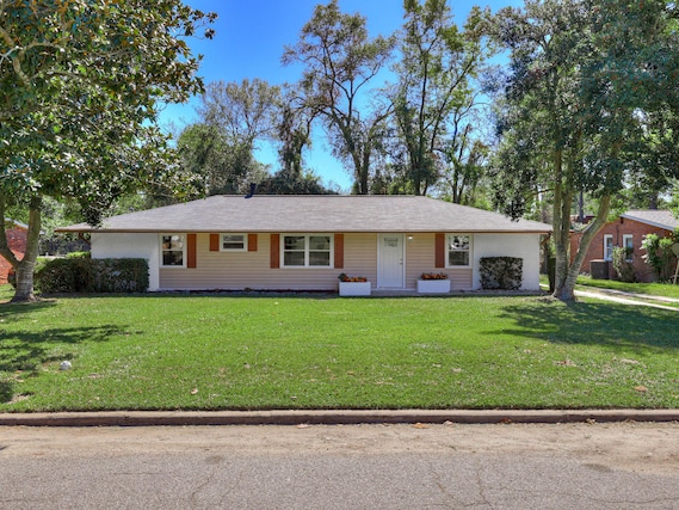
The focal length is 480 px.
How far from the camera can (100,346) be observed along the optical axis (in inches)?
307

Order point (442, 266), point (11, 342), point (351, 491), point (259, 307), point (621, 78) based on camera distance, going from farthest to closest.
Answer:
1. point (442, 266)
2. point (259, 307)
3. point (621, 78)
4. point (11, 342)
5. point (351, 491)

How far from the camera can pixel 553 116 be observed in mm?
12782

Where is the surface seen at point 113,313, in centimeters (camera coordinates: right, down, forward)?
(-541, 140, 1158)

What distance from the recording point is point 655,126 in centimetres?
1225

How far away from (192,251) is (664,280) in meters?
20.3

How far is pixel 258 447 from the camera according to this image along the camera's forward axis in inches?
174

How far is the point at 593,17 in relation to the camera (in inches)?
477

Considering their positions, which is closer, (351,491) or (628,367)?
(351,491)

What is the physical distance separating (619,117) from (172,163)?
10025 millimetres

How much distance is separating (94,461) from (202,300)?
1071 centimetres

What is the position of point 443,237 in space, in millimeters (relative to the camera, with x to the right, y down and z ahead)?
(3834, -659, 17652)

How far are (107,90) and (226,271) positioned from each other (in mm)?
10573

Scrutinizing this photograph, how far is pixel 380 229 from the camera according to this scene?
16.9 meters

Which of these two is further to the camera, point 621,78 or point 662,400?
point 621,78

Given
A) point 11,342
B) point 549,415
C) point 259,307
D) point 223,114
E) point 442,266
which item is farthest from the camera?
point 223,114

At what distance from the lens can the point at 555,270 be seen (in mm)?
16135

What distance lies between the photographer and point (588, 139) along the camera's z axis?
40.3 feet

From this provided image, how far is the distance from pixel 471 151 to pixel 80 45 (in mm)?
29933

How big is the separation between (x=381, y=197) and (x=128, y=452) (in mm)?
18594

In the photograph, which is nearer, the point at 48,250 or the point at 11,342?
the point at 11,342

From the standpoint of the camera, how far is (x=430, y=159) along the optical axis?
105ft

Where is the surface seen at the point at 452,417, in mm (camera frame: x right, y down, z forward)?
(1192, 1705, 5023)
